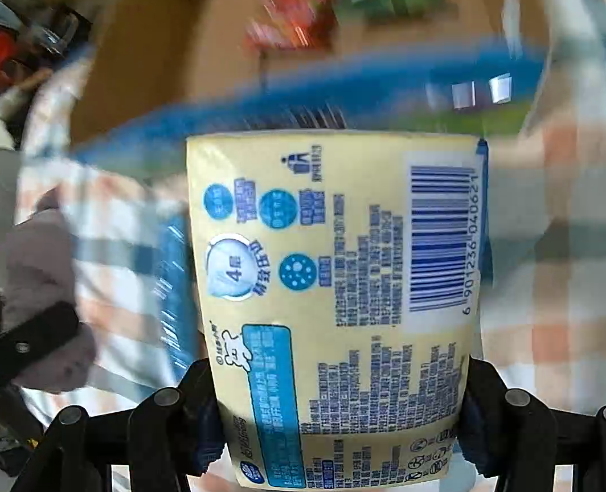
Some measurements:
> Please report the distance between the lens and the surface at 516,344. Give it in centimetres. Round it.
19 cm.
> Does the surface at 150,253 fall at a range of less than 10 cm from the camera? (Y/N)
N.
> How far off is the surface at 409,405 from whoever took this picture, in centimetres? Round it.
8 cm.
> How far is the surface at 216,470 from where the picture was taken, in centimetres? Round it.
27 cm.
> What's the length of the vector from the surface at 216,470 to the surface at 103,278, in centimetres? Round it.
22 cm.
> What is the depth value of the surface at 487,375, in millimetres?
82 mm.
